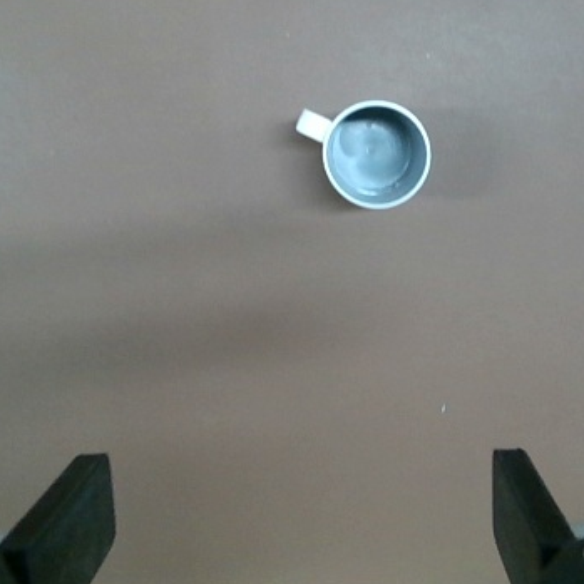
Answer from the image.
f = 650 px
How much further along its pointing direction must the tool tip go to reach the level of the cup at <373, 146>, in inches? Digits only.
16.9
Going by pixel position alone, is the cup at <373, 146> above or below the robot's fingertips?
above
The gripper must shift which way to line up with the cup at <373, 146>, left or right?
right
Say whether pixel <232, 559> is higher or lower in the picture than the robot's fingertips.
lower
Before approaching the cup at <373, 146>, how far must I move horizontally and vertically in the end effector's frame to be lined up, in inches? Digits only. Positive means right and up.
1.5, 3.2
